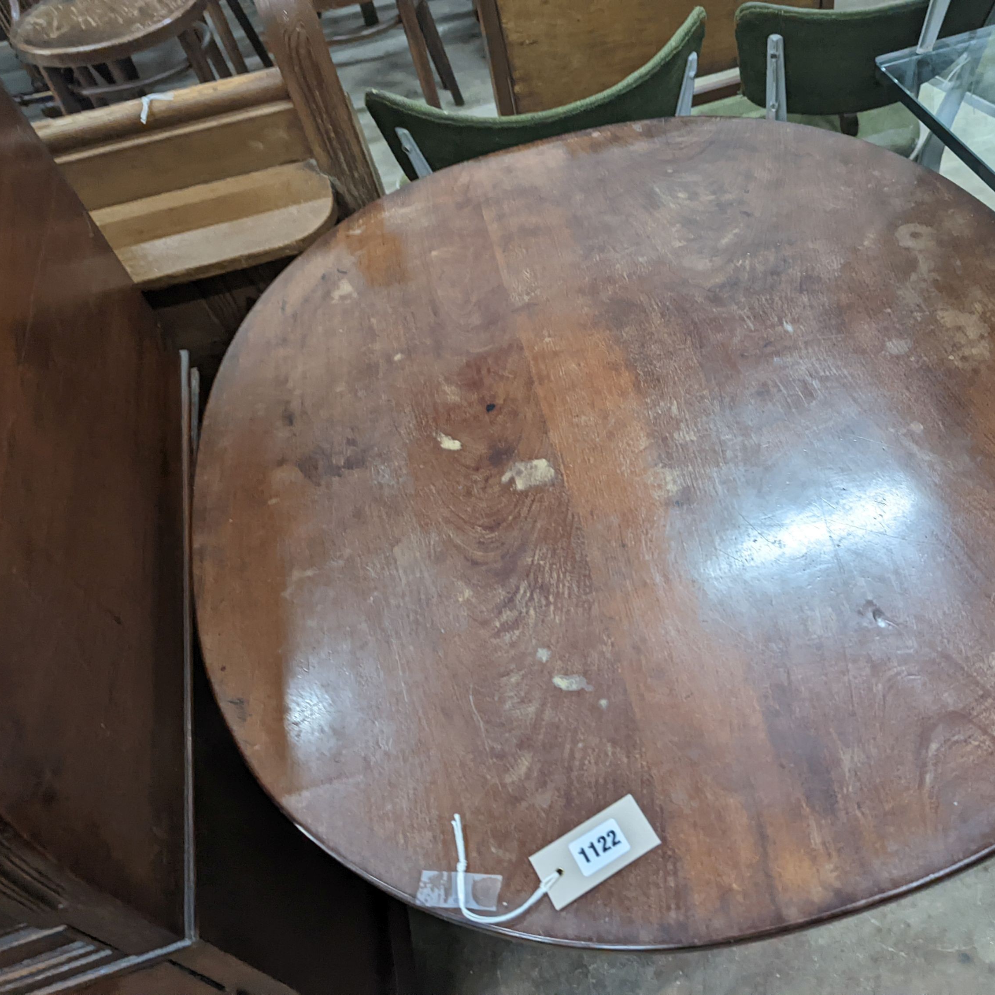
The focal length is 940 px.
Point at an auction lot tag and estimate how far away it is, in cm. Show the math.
Location: (595, 850)
Edge pixels: (548, 892), (645, 817)
Span in the image = √((645 - 548)² + (892 - 817)²) = 123 px
Real span ≈ 10.3 cm
Distance = focal length × real span / span in the image = 940 × 10.3 / 123 = 78.7 cm
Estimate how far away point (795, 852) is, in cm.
77.6
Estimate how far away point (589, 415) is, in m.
1.037
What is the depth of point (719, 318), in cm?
110.8
